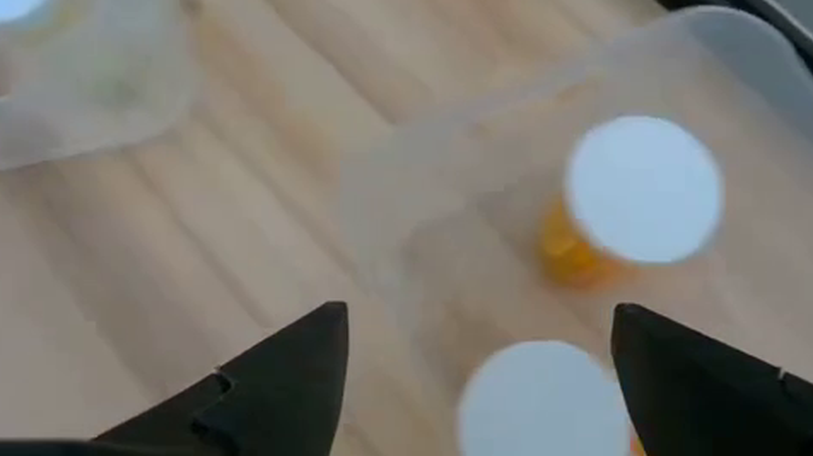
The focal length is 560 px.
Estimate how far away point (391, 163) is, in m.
0.235
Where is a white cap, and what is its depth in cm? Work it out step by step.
Pixel: (641, 180)
Opposite edges: (566, 189), (721, 189)
Span in pixels = 721 - 566 = 155 px
Real span ~ 4.5 cm
Distance from the camera = focal length * real span / span in pixels = 560 * 4.5 / 155 = 16.3 cm
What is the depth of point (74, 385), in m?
0.213
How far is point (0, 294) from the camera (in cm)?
22.0
